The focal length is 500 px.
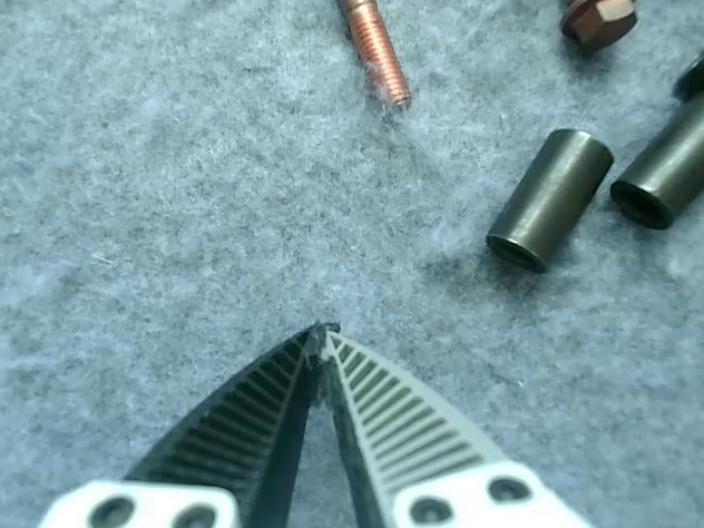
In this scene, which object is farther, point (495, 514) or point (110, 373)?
point (110, 373)

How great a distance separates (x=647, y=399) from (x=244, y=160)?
0.420 feet

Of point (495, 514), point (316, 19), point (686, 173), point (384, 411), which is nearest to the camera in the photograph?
point (495, 514)

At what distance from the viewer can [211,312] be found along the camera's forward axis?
142mm

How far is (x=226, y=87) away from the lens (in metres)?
0.148

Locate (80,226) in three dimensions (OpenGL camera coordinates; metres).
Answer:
(-0.079, 0.011, -0.146)

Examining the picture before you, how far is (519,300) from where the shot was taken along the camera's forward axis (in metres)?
0.138

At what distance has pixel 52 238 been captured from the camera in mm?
146

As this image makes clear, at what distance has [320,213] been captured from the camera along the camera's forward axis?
143 millimetres

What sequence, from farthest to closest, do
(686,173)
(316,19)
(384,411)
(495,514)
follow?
1. (316,19)
2. (686,173)
3. (384,411)
4. (495,514)

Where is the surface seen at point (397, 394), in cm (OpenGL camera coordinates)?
(0.9, -2.7, -10.3)

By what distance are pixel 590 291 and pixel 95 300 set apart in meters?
0.138

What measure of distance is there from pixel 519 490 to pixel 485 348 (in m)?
0.063

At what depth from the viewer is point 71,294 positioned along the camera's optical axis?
144 mm

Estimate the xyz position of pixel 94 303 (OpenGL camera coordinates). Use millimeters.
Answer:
(-74, -11, -144)

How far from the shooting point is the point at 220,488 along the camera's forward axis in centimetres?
7.9

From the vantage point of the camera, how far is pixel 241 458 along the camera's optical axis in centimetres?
8.6

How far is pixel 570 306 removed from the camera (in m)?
0.137

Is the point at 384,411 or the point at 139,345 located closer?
the point at 384,411

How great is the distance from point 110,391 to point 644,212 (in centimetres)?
15.4

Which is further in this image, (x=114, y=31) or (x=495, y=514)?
(x=114, y=31)

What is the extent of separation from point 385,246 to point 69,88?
0.347 ft

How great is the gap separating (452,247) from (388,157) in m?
0.032
